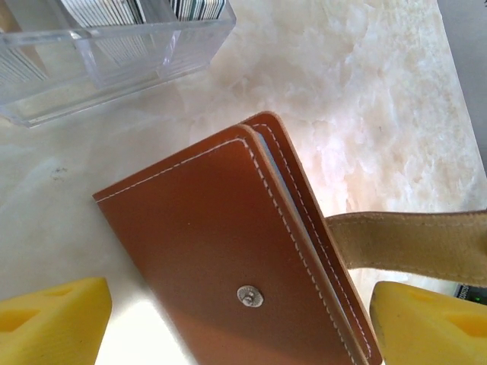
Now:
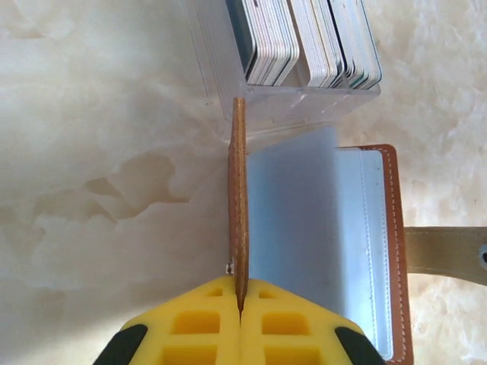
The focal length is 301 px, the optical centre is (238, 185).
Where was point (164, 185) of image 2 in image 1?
out of view
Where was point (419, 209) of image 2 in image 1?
[324, 152]
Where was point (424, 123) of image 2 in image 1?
[318, 52]
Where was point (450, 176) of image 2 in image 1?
[352, 107]
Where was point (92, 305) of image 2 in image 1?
out of view
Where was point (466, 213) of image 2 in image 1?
[373, 143]
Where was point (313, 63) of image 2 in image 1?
out of view
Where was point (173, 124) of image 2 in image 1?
out of view
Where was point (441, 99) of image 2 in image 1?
[333, 22]
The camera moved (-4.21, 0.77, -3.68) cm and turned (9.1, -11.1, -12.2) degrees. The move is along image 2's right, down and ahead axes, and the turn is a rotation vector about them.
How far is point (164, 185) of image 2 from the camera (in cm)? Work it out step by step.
Match in image 1: out of view, so can't triangulate
Depth by eye ≈ 14.3 cm
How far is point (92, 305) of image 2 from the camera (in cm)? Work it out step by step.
Match in image 1: out of view, so can't triangulate
Depth by eye ≈ 12.2 cm
